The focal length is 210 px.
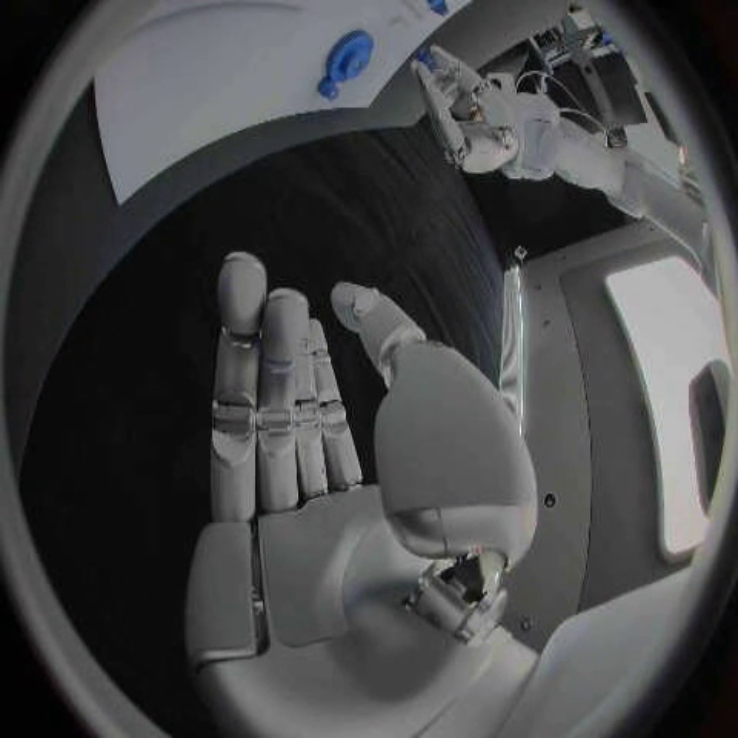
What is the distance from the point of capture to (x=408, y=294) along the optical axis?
971mm

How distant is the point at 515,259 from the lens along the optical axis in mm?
2402

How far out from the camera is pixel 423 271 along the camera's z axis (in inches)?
42.70

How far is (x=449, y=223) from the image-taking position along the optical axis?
1.418 meters

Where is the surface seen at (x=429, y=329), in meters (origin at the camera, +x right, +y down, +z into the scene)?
(0.349, -0.164, 1.055)

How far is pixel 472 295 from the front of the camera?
1576mm

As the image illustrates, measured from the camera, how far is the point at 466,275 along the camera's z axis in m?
1.529

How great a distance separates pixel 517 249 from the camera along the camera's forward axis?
2299 mm

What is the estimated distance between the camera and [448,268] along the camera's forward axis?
4.262 ft

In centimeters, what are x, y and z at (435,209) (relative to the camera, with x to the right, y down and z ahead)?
(52.5, -92.2, 128.4)

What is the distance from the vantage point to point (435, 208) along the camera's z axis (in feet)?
4.244
